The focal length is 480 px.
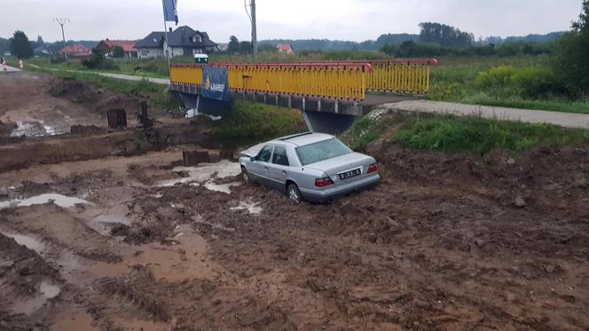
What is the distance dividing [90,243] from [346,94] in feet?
25.9

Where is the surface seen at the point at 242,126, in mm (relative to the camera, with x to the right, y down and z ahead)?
(-2761, -2077, 25719)

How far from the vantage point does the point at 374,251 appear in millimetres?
7598

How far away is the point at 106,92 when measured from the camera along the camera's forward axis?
32125 millimetres

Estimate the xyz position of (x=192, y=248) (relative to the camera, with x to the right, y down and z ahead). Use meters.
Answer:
(-1.87, 1.52, 8.84)

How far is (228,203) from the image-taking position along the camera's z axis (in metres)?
11.6

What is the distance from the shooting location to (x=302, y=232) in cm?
891

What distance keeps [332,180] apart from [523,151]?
3984 mm

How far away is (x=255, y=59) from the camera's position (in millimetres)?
31734

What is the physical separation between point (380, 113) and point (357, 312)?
28.9 feet

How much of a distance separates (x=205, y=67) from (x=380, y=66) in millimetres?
9503

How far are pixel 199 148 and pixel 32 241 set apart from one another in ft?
40.4

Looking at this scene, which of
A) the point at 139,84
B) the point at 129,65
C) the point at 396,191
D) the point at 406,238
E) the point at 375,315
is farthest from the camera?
the point at 129,65

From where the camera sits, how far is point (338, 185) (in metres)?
9.88

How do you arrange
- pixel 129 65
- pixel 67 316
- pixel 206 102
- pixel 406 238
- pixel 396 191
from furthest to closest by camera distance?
pixel 129 65, pixel 206 102, pixel 396 191, pixel 406 238, pixel 67 316

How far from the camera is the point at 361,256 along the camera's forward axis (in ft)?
24.4

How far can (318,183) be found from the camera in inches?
384

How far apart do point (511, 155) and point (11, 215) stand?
1149 centimetres

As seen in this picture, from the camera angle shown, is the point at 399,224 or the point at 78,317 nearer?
the point at 78,317

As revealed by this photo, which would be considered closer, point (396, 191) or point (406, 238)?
point (406, 238)

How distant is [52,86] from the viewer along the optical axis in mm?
36281

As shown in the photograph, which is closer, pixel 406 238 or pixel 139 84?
pixel 406 238

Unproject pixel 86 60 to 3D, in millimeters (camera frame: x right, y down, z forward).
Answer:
(-22621, -11383, 52562)
